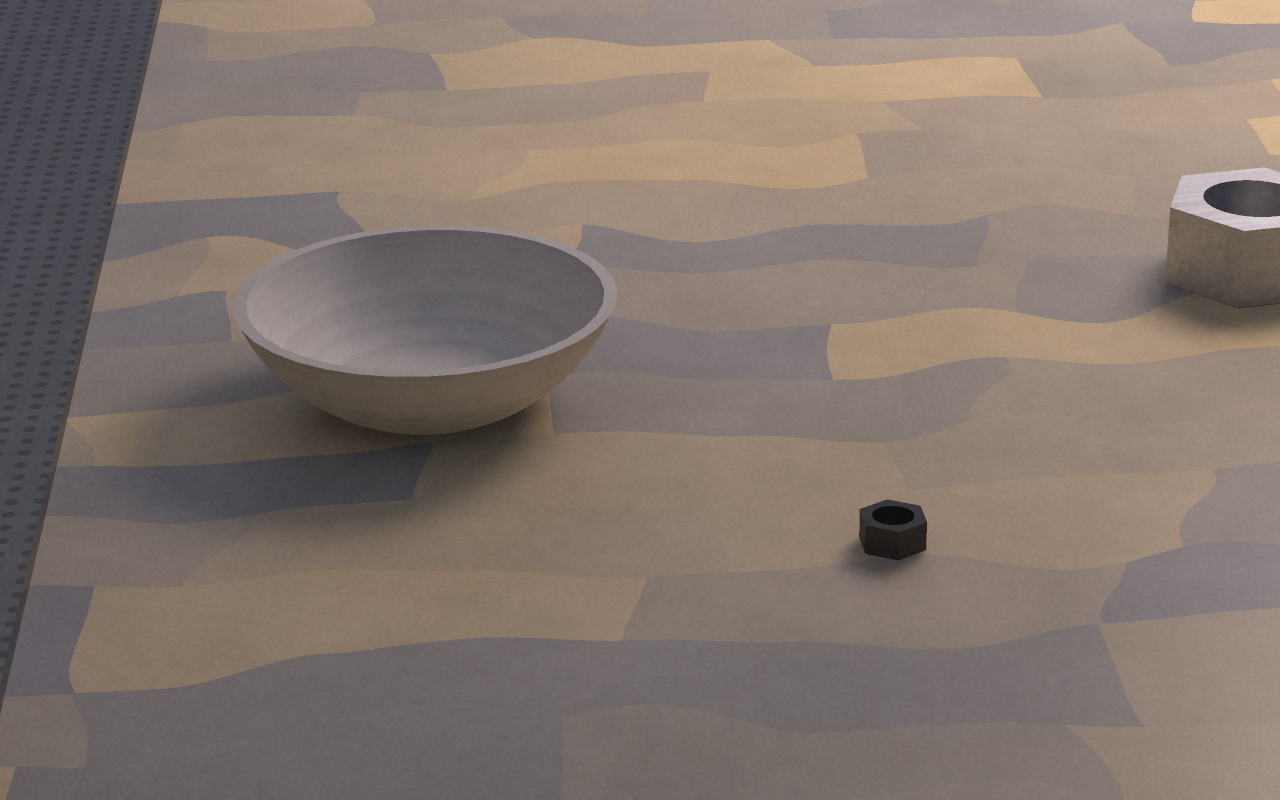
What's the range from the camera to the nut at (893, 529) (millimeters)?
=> 630
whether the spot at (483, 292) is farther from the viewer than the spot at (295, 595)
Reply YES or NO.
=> YES.
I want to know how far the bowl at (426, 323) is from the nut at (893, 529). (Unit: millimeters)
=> 149
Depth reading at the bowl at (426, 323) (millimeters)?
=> 729
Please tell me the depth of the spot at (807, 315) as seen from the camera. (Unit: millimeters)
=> 747
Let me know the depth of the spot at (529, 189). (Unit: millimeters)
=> 825
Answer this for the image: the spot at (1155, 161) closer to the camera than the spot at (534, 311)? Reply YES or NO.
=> NO.
